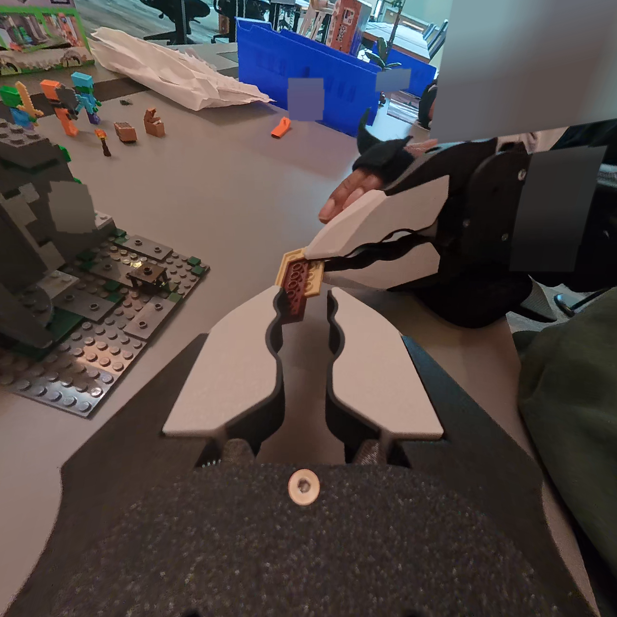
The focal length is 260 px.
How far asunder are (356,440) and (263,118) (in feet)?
1.823

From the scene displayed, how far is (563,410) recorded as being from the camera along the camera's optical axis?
7.04 inches

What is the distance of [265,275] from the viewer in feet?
0.762

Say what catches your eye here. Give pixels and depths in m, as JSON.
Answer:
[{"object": "blue bin", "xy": [267, 67], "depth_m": 0.492}, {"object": "tan plate", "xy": [290, 259], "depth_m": 0.162}, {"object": "white paper bag", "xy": [173, 76], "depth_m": 0.403}, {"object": "brown plate", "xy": [295, 292], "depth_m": 0.145}, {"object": "grey Lego build", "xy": [30, 213], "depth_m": 0.149}]

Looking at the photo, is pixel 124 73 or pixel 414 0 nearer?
pixel 124 73

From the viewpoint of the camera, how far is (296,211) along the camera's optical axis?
307 mm

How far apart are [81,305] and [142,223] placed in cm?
9.9

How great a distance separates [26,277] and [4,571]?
143 mm

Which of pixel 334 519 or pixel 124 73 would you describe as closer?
pixel 334 519

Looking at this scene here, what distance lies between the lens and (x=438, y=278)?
0.615 feet

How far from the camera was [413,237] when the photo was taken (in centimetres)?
17.1

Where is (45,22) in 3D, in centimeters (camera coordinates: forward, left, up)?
(34.4, 34.9, 37.9)

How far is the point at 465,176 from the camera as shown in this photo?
0.495 ft

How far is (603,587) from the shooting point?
14.7 cm

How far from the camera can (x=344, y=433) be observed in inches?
2.85

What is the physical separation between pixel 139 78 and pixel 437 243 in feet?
1.663

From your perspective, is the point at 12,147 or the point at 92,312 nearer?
the point at 12,147

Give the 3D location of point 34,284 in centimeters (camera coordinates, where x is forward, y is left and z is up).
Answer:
(16.2, 17.1, 1.5)
